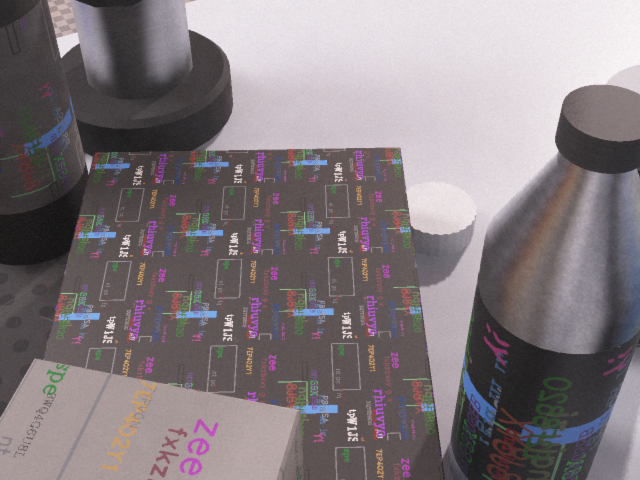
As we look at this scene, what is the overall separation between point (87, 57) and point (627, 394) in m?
0.374

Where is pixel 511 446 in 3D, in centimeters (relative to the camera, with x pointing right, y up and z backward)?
(7.8, -8.4, -37.1)

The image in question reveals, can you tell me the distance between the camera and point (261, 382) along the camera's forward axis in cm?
38.6

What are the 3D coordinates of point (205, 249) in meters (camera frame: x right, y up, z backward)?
(-0.056, -0.005, -0.442)

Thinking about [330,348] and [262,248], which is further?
[262,248]

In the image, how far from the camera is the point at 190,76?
59.7cm

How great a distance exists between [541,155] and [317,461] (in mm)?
311

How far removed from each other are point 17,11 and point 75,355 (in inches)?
6.48

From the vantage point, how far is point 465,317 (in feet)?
1.625

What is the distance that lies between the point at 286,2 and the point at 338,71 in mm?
106

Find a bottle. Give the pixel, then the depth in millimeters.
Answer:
(556, 303), 310 millimeters

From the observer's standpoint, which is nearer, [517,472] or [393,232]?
[517,472]

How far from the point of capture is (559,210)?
30.1 cm

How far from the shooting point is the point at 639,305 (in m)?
0.313

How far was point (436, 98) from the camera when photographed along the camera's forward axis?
25.16 inches

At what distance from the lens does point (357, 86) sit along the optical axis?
2.132 feet

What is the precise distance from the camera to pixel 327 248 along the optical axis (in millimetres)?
443

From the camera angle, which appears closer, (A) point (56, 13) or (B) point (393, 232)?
(B) point (393, 232)
